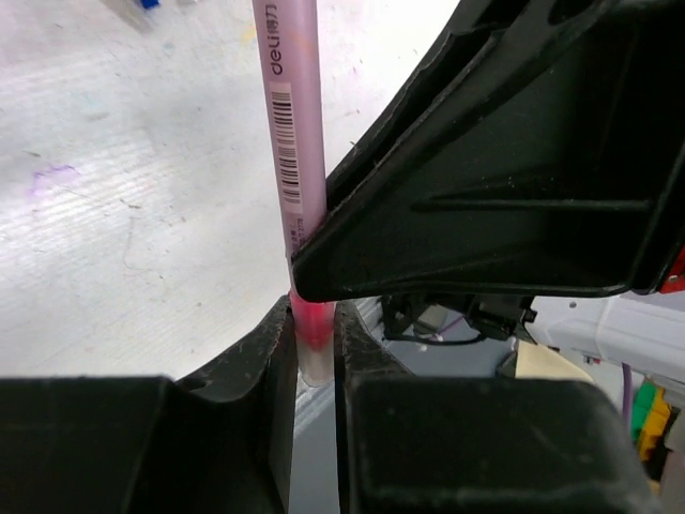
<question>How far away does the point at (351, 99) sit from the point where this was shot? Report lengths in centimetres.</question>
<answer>Looking through the camera, the point at (351, 99) is about 36.2 centimetres away.</answer>
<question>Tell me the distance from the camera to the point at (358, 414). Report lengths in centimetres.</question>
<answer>From where the picture was taken, the point at (358, 414) is about 3.7 centimetres away.</answer>
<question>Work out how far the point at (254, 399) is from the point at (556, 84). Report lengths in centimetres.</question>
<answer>A straight line from the point at (254, 399) to the point at (556, 84) would be 8.1 centimetres long.</answer>
